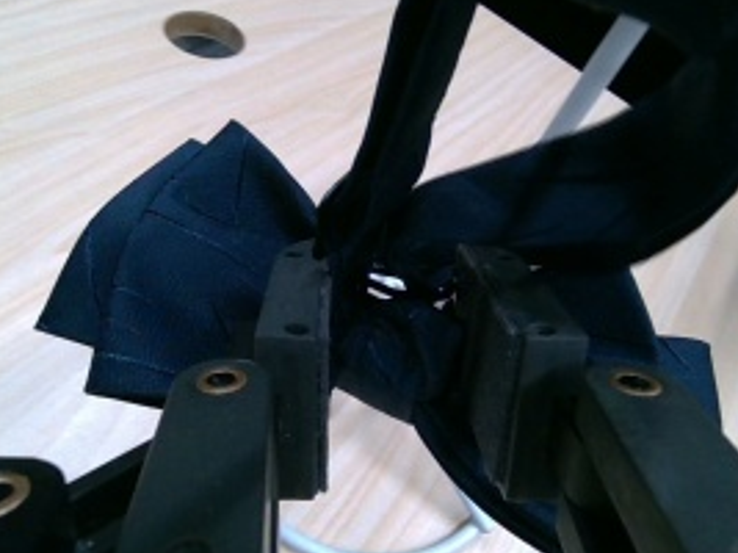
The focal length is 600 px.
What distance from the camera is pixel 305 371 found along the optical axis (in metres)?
0.080

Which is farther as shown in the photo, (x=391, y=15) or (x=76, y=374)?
(x=391, y=15)

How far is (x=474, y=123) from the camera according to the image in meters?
0.410

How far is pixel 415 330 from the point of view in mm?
104

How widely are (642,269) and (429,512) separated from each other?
0.725 feet

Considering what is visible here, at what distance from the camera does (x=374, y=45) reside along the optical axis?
0.431m

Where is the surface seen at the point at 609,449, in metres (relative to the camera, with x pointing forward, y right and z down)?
(0.067, 0.027, 0.019)

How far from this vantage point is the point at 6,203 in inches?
10.19

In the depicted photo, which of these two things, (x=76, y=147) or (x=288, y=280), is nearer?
(x=288, y=280)

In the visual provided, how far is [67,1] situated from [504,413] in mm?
386

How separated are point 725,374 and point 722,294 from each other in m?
0.067

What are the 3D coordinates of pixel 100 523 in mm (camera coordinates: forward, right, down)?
(67, -31, 28)

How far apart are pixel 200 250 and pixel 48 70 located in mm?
264

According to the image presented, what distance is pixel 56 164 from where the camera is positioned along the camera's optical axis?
11.02 inches

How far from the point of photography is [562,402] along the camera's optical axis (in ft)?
0.265

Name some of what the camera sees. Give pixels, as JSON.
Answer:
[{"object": "dark navy bow tie", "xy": [169, 277]}, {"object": "long strap", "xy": [404, 103]}]

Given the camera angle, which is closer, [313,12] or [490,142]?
[490,142]

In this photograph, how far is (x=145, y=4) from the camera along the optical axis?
1.242ft
